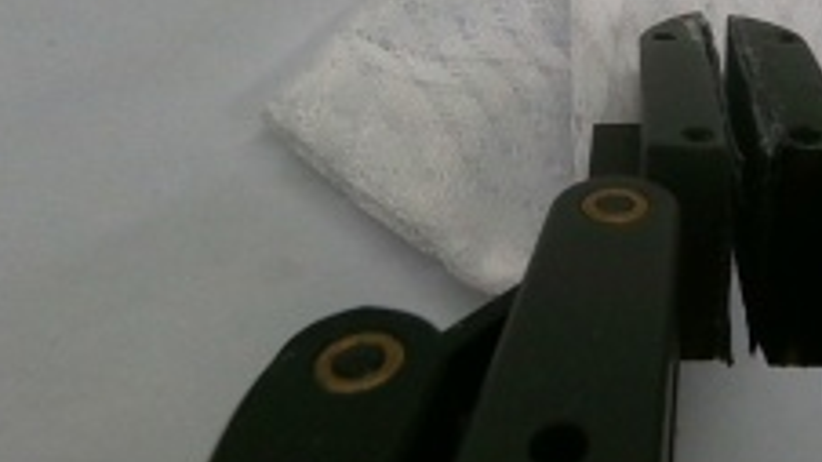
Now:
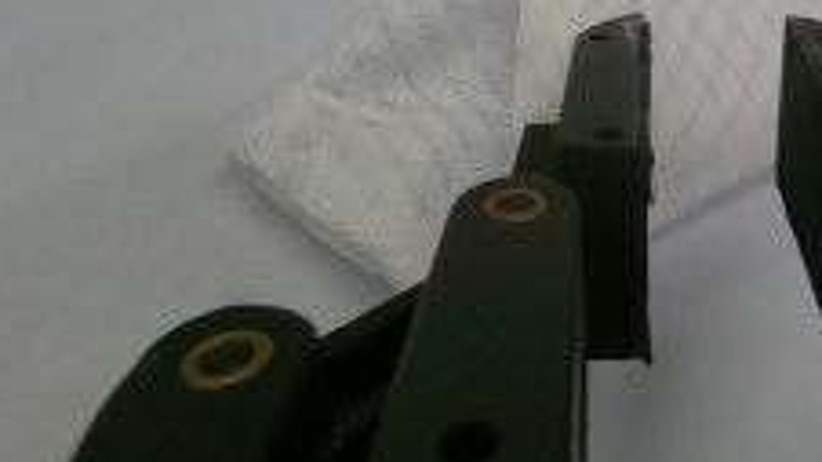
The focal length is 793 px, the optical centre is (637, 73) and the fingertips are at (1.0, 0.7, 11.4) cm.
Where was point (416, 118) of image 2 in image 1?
[471, 74]
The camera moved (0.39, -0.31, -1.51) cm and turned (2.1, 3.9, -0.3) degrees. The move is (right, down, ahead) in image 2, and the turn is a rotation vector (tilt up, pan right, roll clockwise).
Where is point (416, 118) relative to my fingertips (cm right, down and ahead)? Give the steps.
Same point in image 1: (471, 74)
Lens distortion: small
Without the rotation = (471, 74) rotated by (-2.1, -3.9, 0.3) degrees = (414, 102)
Shift in y = 102 - 118 = -16 px
Pixels from centre = 102 - 73 = 29 px
Depth = (focal length × move down - pixels from centre × move ahead) / shift = (793 × (-0.31) - 29 × (-1.51)) / (-16) = (-245.83 - (-43.79)) / (-16) = -202.04 / (-16) = 12.6 cm
Right of the camera = (x - centre x) × depth / focal length = (416 - 637) × 12.6 / 793 = -3.5 cm
Down from the camera = (y - centre y) × depth / focal length = (118 - 73) × 12.6 / 793 = 0.7 cm
Offset = (right, down, depth) - fingertips = (-3.5, 0.7, 12.6) - (1.0, 0.7, 11.4) = (-4.5, 0.0, 1.2) cm
Between the fingers? maybe
